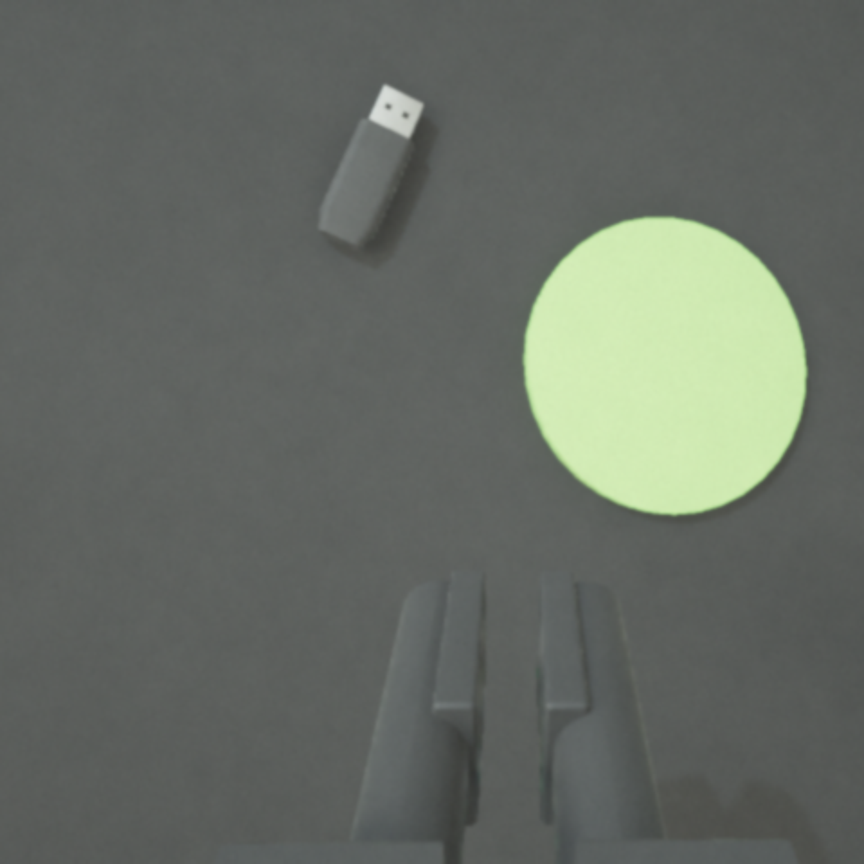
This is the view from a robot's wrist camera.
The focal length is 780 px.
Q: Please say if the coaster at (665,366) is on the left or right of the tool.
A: right
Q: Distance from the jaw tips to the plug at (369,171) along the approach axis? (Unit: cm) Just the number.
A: 10.8
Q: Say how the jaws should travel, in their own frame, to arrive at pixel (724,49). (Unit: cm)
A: right: 7.1, up: 10.7 and forward: 16.3
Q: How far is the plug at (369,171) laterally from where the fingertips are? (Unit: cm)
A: left: 4.0
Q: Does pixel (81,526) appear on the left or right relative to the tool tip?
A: left
